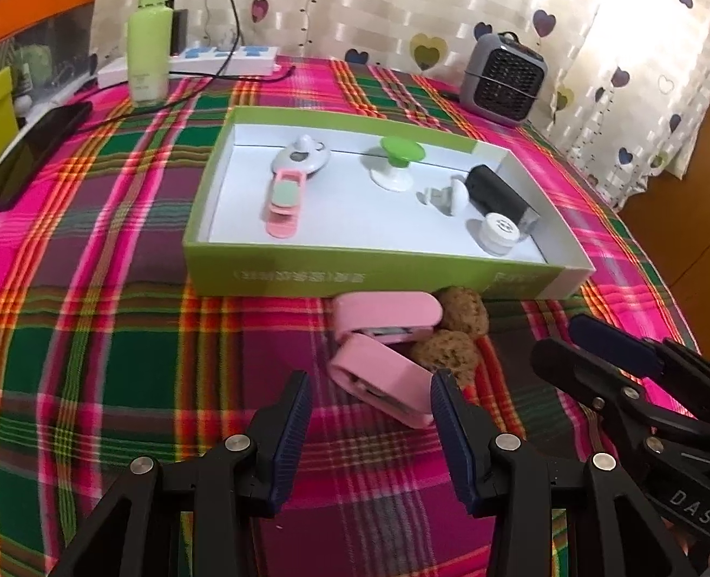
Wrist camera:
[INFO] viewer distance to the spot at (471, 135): 0.352m
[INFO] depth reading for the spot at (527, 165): 0.343m
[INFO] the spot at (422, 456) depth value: 0.126m
